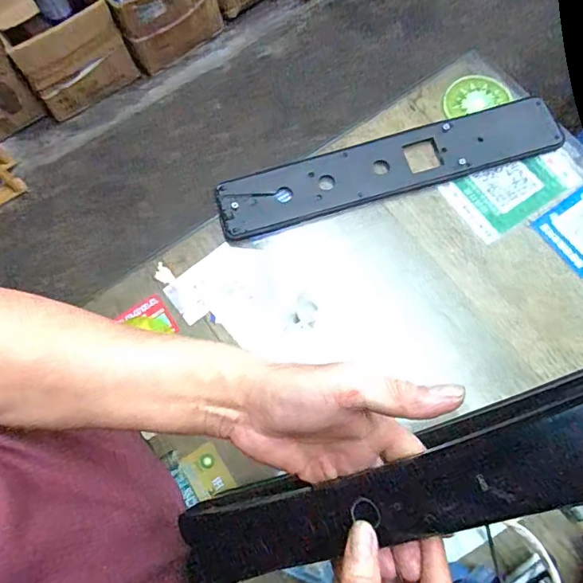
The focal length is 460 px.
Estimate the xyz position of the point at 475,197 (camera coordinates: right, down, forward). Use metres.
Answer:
(0.220, -0.113, 0.554)

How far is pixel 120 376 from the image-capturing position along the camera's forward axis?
0.28m

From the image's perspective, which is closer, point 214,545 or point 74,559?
point 74,559

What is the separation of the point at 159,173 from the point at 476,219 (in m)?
1.35

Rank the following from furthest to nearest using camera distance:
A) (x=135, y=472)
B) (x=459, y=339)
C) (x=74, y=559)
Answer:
(x=459, y=339) > (x=135, y=472) > (x=74, y=559)

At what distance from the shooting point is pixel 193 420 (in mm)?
292

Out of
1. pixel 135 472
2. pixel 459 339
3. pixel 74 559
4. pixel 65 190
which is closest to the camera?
pixel 74 559

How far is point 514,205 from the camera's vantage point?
55.3 centimetres

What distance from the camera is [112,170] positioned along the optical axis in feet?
5.36

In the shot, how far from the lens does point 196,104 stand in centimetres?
165.5

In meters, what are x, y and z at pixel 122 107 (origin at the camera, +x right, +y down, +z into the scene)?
(-0.618, -0.670, 1.689)

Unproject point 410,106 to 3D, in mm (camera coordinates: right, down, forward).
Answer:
(154, -239, 597)

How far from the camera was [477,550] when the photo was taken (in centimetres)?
43.7

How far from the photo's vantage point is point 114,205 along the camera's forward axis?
5.375ft

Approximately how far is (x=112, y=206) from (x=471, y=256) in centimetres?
141.4

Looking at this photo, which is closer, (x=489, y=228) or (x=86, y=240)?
(x=489, y=228)

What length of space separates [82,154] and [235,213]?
132.3cm

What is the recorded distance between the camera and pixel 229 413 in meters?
0.29

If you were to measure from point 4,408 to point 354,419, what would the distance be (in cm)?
21.3

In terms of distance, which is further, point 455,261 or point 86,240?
point 86,240

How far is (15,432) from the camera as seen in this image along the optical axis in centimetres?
30.7

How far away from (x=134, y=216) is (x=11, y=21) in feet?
2.23

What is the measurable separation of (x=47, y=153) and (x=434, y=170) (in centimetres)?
150.4
